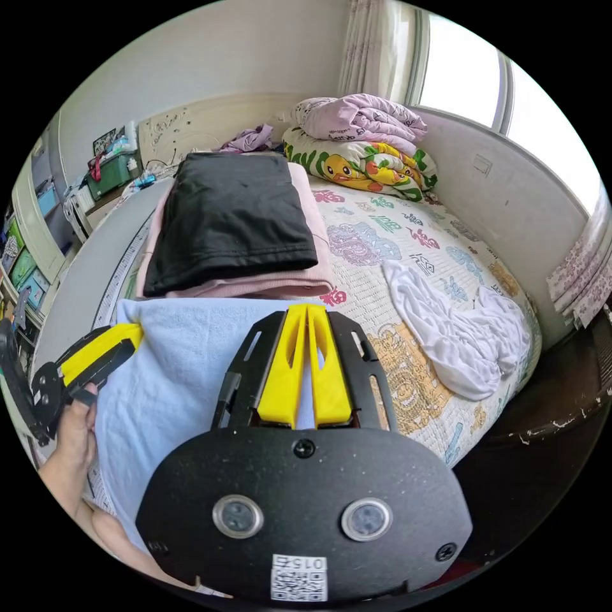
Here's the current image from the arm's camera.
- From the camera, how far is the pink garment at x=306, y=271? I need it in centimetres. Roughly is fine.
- about 25 cm
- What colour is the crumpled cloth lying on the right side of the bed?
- White
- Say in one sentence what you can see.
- A black gripper with yellow fingers is held over a bed where fabric items are folded and laid out, with another yellow-fingered gripper in a person's hand on the left.
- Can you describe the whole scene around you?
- This is a bedroom with a patterned bed by a window, and a pile of bedding sits at the far corner. Folded dark and pink fabrics, a light blue cloth and a crumpled white cloth lie on the bed. Shelves and assorted belongings are on the left, and a person's hand there holds a gripper.
